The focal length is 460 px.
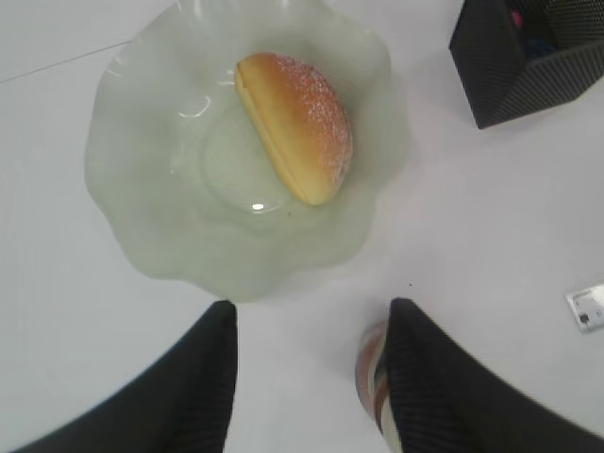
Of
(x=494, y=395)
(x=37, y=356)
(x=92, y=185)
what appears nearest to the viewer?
(x=494, y=395)

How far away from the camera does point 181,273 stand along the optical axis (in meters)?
0.35

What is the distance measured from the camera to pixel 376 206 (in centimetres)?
34.1

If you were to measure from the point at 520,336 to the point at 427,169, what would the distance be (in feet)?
0.43

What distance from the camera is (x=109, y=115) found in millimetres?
324

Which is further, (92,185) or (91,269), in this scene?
(91,269)

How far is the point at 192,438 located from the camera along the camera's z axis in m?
0.08

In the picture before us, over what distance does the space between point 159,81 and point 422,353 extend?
0.31 metres

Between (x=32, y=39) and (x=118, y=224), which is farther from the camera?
(x=32, y=39)

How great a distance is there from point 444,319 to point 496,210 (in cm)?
8.5

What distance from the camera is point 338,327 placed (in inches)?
13.06

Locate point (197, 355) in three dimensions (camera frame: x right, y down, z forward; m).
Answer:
(-0.020, 0.028, 0.089)

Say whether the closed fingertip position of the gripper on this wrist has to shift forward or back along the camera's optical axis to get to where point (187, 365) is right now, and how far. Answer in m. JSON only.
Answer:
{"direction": "back", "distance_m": 0.035}

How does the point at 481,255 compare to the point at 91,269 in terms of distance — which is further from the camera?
the point at 91,269

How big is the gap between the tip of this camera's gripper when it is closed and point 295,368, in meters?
0.23

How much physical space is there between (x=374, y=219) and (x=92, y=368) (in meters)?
0.24

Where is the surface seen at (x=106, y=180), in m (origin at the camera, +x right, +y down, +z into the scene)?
(-0.136, -0.021, 0.322)

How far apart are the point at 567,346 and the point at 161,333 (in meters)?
0.28

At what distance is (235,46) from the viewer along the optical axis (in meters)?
0.34

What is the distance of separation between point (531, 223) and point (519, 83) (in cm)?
10.6

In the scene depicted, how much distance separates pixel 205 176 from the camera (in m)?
0.36

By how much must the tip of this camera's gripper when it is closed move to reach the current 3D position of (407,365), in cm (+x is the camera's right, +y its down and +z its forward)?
(2.0, 0.1, -2.3)

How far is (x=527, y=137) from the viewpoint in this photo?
13.10 inches

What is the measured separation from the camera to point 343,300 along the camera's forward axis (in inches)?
13.15

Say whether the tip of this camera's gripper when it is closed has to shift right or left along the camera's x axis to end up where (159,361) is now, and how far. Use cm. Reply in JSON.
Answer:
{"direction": "left", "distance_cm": 2.9}

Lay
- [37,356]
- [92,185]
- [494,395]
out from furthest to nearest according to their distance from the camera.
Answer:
[37,356], [92,185], [494,395]

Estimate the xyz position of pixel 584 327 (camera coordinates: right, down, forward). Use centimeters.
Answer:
(18.7, 7.7, 31.1)
